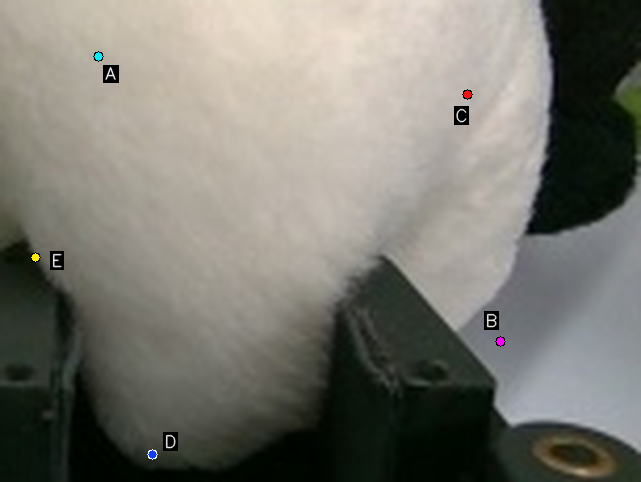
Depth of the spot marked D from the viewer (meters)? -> Roughly 0.093 m.
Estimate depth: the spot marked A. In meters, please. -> Roughly 0.096 m.
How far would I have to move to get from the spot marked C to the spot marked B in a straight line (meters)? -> Roughly 0.153 m.
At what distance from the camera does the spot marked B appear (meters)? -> Roughly 0.241 m.
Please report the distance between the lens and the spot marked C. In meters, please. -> Roughly 0.096 m.
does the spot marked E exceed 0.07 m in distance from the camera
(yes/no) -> Yes.
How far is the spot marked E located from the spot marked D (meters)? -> Roughly 0.024 m.
